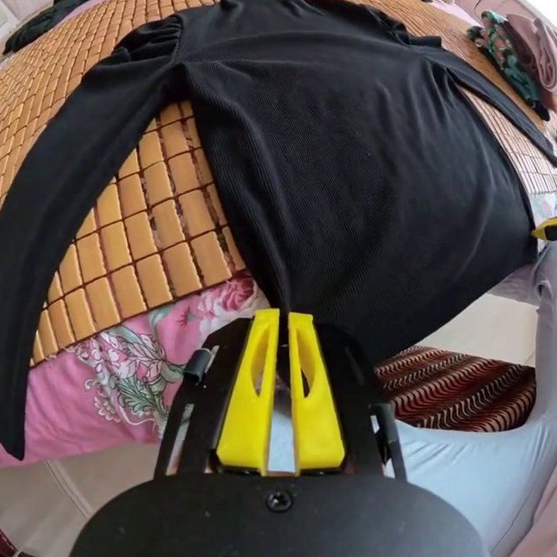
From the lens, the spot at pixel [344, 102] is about 190 millimeters away.
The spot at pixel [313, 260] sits 179 millimeters from the camera.
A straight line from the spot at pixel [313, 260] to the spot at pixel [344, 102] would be 155 millimeters long.
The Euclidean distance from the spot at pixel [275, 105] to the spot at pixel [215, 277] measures 151 millimeters.
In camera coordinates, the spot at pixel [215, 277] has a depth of 174 millimeters.
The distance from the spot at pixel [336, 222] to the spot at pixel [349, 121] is 100 millimeters.
